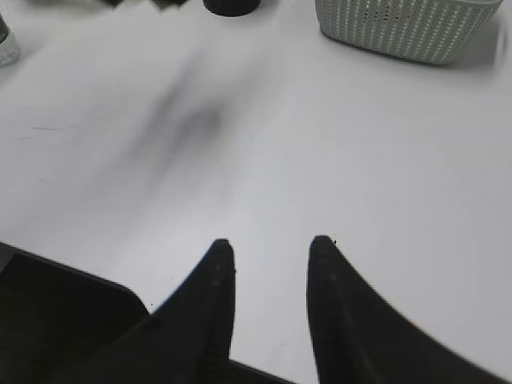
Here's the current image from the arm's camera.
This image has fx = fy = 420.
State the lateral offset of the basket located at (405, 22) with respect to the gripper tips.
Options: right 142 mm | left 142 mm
right 142 mm
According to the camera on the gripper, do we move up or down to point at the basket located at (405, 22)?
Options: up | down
up
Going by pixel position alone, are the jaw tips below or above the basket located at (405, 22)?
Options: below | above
below
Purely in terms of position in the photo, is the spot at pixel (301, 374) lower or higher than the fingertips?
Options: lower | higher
lower
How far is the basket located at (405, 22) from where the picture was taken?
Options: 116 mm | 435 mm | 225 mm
435 mm
